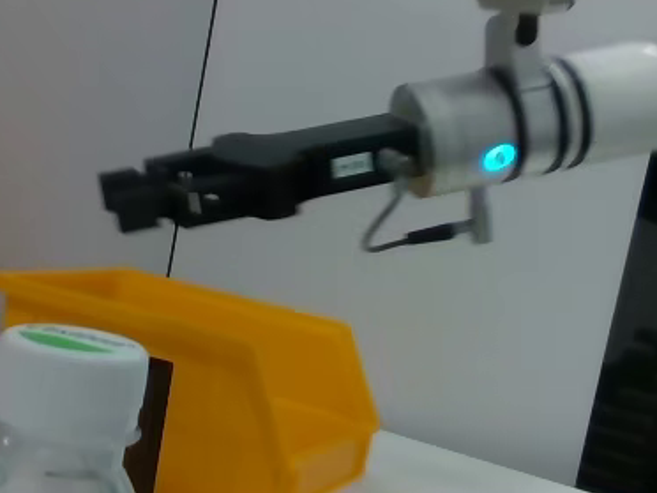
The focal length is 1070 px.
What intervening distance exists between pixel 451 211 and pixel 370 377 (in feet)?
0.540

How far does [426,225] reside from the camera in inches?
36.84

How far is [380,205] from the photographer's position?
94.5 centimetres

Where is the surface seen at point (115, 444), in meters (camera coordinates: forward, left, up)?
(0.217, 0.043, -0.040)

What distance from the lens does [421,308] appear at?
940 millimetres

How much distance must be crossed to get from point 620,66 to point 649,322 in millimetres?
1417

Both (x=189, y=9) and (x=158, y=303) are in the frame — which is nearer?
(x=158, y=303)

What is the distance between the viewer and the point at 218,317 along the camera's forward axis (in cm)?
72.1

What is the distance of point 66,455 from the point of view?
0.210 metres

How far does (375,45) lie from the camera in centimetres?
93.9

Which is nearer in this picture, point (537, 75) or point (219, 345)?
point (537, 75)

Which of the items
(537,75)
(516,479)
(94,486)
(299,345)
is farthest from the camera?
(516,479)

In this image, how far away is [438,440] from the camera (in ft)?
3.090

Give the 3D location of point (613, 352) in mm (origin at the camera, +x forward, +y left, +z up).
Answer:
(1857, -485, -182)

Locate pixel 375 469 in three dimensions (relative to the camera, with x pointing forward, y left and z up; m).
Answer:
(0.805, -0.035, -0.168)

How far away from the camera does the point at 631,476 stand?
1756 mm

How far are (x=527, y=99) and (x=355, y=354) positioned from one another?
253 mm

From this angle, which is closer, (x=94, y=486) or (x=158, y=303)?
(x=94, y=486)

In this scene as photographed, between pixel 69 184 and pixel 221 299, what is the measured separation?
7.04 inches

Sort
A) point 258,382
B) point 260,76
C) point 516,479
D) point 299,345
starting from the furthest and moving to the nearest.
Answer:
point 260,76, point 516,479, point 299,345, point 258,382

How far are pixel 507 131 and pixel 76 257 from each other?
460 millimetres

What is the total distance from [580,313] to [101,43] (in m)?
0.443

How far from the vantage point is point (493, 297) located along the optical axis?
92.2cm
